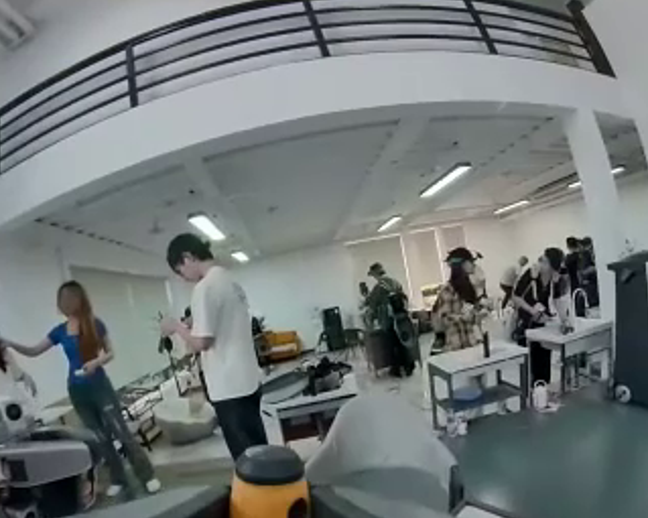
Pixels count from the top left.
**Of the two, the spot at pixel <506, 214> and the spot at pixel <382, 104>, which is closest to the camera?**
The spot at pixel <382, 104>, I think.

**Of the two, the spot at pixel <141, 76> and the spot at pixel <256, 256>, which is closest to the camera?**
The spot at pixel <141, 76>, I think.

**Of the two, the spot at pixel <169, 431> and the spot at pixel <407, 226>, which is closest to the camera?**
The spot at pixel <169, 431>, I think.

